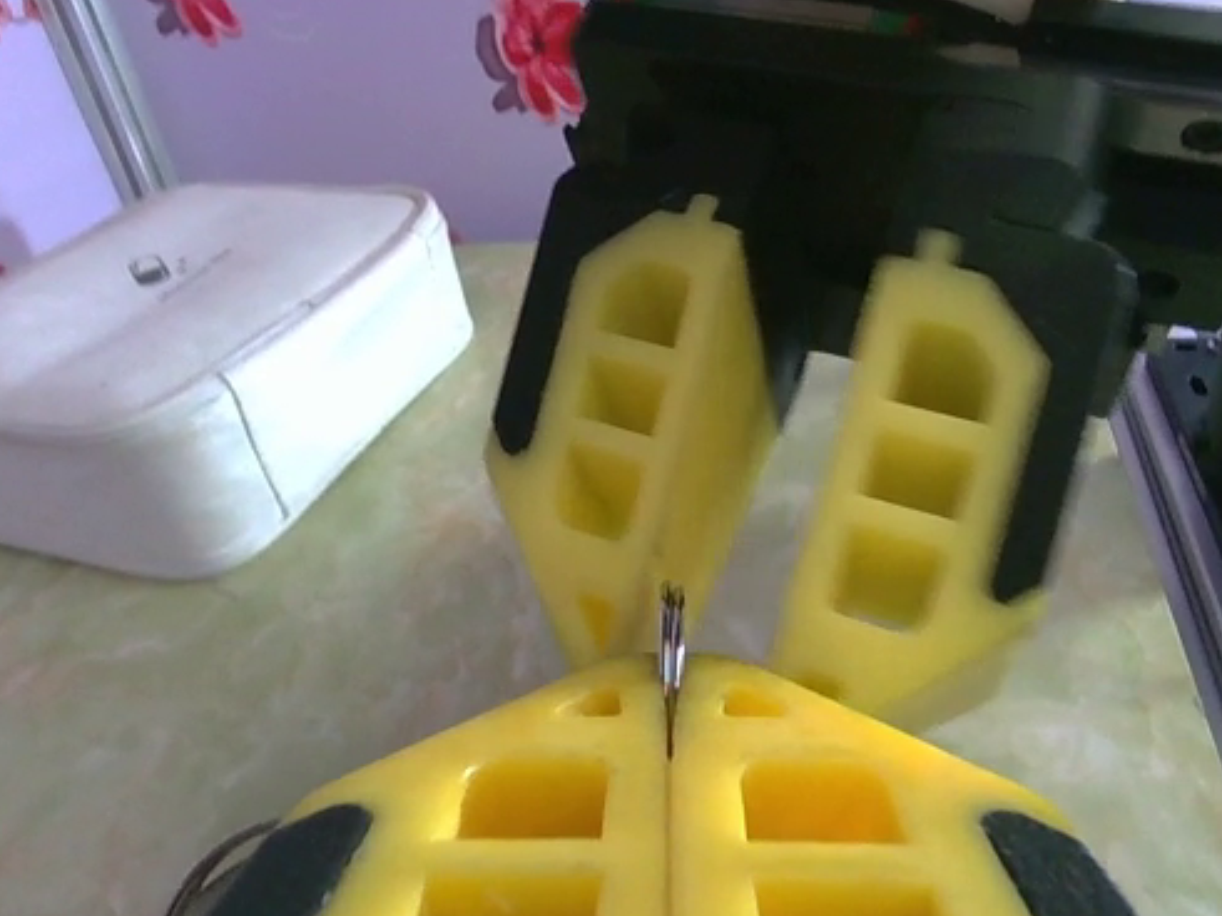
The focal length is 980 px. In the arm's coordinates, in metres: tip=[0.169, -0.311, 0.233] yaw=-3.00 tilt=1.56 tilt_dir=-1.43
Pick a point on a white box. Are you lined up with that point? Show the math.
White box: pixel (138, 404)
Spot straight below the gripper: below the picture
Error right in the picture ~ -0.250 m
Error up in the picture ~ 0.274 m
Picture right, in the arm's axes = (cos(yaw), sin(yaw)) = (cos(-3.00), sin(-3.00)) = (-0.990, -0.141)
Picture up, in the arm's axes = (-sin(yaw), cos(yaw)) = (0.141, -0.990)
Move = error right * picture right + error up * picture up = -0.250 * (-0.990, -0.141) + 0.274 * (0.141, -0.990) = (0.286, -0.236) m
Goal = tip + move = (0.169, -0.311) + (0.286, -0.236) = (0.455, -0.547) m
Distance to move = sqrt(0.286**2 + (-0.236)**2) = 0.371 m
Lined up (within 0.02 m)? 0.371 >= 0.02, so no
